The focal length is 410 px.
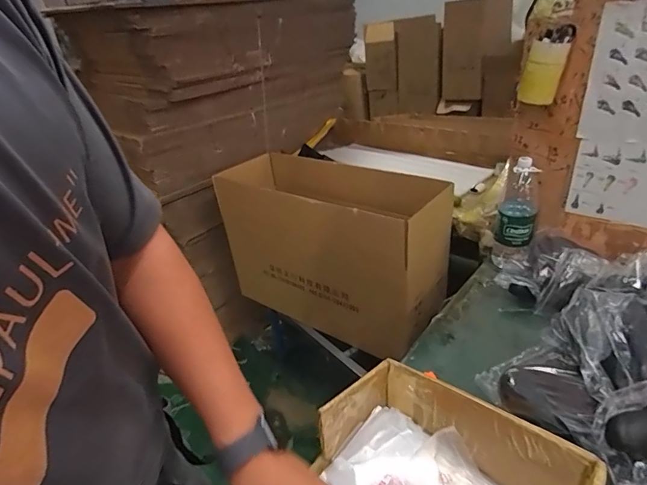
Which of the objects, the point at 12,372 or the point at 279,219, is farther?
the point at 279,219

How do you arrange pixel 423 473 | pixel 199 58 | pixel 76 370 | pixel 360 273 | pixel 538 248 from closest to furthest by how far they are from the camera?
pixel 76 370
pixel 423 473
pixel 538 248
pixel 360 273
pixel 199 58

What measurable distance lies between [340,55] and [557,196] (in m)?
1.30

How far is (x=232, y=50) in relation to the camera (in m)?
1.53

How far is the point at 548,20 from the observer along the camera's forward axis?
0.99 m

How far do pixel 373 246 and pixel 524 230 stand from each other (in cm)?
41.5

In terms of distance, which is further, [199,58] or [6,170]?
[199,58]

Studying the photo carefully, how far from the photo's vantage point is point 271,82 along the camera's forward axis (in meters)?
1.75

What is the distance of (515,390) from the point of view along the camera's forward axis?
28.53 inches

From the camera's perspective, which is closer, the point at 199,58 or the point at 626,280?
the point at 626,280

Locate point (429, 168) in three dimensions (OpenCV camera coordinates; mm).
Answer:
(453, -314, 1764)

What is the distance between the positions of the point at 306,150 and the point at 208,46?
1.984ft

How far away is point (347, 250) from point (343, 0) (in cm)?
114.4

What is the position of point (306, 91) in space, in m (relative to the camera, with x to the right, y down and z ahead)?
(-0.079, -0.695, 1.903)

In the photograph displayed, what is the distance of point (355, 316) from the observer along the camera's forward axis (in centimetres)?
137.6

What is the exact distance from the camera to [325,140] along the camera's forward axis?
89.31 inches

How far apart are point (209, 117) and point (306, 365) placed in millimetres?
1193

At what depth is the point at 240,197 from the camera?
150.7 cm

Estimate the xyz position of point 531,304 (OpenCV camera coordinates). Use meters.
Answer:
(0.527, 0.158, 1.053)

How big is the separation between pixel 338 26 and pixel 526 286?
1.37 meters

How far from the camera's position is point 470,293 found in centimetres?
111.7

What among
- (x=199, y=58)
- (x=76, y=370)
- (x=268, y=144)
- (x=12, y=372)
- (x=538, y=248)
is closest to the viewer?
(x=12, y=372)

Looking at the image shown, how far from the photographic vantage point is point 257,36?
1.57 metres
